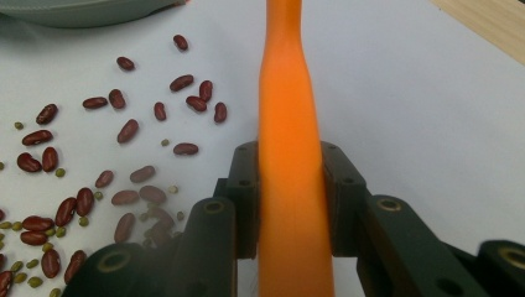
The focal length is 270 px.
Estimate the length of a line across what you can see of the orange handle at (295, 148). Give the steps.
Physical size ≈ 2.1 cm
Opposite edges: (259, 148), (320, 148)
Size in pixels = 320 - 259 = 61 px
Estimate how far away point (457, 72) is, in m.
0.192
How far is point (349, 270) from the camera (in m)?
0.128
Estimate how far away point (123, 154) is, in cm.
16.7
